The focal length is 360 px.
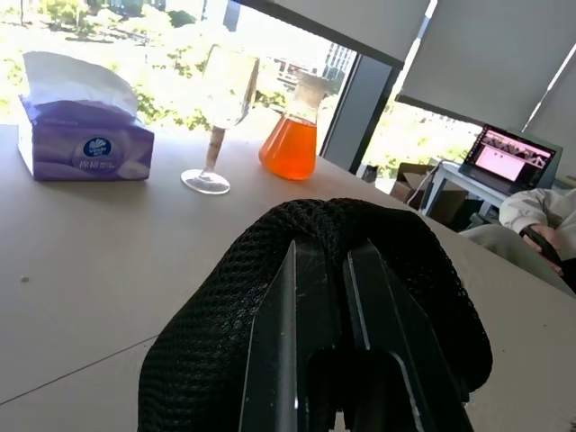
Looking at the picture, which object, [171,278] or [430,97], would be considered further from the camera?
[430,97]

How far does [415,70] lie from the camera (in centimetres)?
144.3

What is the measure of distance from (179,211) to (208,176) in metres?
0.103

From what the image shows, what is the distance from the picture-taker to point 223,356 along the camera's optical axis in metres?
0.094

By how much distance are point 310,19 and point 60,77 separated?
30.84 inches

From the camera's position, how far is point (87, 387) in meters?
0.192

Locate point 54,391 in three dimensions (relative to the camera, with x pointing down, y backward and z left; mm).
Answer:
(92, -185, 124)

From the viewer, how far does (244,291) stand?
0.100 m

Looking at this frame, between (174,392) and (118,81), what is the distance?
40.2 cm

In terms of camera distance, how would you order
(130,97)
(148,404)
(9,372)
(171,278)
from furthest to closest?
(130,97) → (171,278) → (9,372) → (148,404)

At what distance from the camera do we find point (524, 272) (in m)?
0.558

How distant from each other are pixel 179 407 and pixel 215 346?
0.063 feet

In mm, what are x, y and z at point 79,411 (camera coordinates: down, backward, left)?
(101, -180, 108)

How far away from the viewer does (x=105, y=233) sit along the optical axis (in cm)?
31.6

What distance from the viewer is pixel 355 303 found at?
0.067 m

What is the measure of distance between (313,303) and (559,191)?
1.242 metres

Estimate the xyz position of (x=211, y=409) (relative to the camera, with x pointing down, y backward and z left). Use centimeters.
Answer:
(5.0, -9.2, 2.0)

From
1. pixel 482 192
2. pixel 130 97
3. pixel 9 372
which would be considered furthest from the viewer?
pixel 482 192

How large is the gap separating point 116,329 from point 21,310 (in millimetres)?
59

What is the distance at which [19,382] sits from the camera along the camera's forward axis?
183mm

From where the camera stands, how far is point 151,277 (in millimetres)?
284

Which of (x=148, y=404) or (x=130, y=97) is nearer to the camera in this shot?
(x=148, y=404)

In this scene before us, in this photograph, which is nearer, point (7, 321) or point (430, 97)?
point (7, 321)
